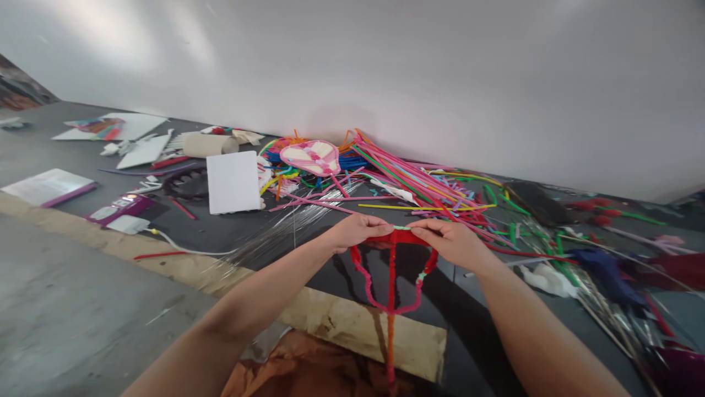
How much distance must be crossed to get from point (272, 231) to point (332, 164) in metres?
0.260

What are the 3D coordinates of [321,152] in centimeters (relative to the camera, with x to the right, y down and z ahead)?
(-6.2, -17.4, 47.7)

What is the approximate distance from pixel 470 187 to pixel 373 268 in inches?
14.98

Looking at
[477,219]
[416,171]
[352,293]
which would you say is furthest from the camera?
[416,171]

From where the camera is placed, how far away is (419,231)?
0.928 ft

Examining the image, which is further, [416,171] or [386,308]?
[416,171]

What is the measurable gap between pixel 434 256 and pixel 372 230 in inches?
4.49

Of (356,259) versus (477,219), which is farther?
(477,219)

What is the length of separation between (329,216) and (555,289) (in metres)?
0.424

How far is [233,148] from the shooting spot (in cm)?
52.1

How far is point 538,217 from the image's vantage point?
1.307 ft

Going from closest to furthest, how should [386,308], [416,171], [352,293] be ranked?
[386,308] → [352,293] → [416,171]

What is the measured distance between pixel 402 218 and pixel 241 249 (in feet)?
1.146

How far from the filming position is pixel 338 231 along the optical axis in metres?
0.277

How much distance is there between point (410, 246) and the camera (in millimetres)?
329

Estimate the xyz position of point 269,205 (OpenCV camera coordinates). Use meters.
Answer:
(-0.181, 0.018, 0.420)

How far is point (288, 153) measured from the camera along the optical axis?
45.6 cm

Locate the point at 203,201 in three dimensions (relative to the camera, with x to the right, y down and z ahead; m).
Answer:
(-0.335, 0.004, 0.414)

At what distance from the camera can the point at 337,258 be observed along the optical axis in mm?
331

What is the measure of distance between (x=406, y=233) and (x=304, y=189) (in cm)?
27.9

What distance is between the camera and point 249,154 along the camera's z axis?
1.270ft

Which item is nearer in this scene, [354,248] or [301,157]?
[354,248]

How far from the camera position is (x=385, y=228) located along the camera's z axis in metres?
0.290
